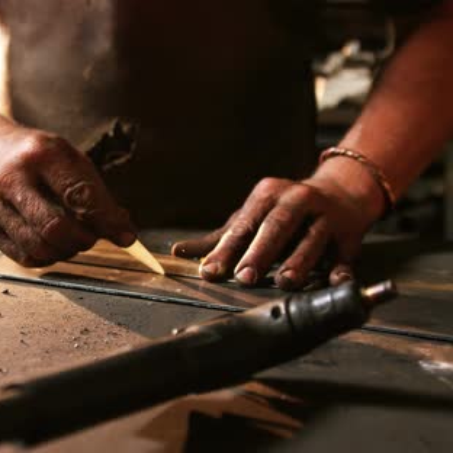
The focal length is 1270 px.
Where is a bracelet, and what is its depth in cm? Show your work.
Location: (368, 166)
Opposite edges: (331, 147), (397, 196)
Apparent size = √((397 − 331)² + (196 − 147)²) = 82 px
Physical size ≈ 7.0 cm
Distance = focal length × physical size ÷ apparent size = 1270 × 7.0 ÷ 82 = 108.4 cm
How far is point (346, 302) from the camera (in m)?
0.694
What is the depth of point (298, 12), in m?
1.233
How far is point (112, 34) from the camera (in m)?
1.148
